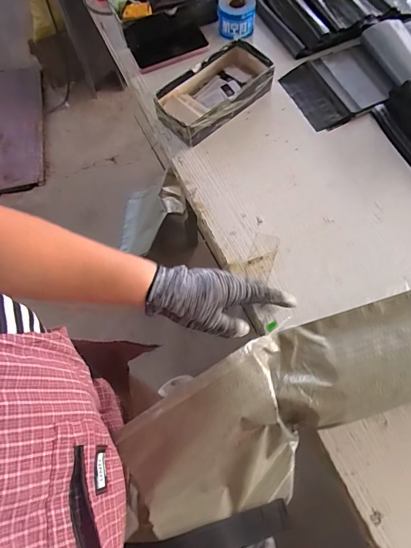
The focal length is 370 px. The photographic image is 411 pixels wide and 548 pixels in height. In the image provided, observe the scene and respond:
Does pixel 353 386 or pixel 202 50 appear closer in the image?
pixel 353 386

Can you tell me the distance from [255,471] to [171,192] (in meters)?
1.089

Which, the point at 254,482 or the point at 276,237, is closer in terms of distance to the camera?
the point at 254,482

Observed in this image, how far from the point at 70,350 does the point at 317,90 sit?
67.3 cm

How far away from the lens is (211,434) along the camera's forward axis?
0.413 m

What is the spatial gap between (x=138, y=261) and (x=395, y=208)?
0.468 meters

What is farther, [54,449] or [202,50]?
[202,50]

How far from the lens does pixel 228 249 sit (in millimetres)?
627

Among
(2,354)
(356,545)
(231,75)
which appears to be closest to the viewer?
(2,354)

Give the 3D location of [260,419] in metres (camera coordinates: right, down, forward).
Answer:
(0.062, 0.164, 0.417)

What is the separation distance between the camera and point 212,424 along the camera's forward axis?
1.356ft

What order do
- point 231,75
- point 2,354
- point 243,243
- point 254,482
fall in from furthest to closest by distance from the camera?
1. point 231,75
2. point 243,243
3. point 254,482
4. point 2,354

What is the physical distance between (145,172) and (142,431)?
1.492m

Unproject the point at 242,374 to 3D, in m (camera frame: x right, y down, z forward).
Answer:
(0.042, 0.115, 0.423)

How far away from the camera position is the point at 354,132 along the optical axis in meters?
0.699

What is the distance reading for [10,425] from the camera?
0.798ft

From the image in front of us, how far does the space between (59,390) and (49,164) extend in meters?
1.748

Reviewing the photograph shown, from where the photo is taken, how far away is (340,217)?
638 millimetres

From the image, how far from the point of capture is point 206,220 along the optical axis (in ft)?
2.131

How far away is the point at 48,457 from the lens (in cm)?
26.0

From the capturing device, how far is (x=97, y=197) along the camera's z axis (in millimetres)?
1785

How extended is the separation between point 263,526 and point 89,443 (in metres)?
0.250

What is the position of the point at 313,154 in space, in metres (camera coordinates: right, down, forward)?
(0.201, -0.222, 0.688)
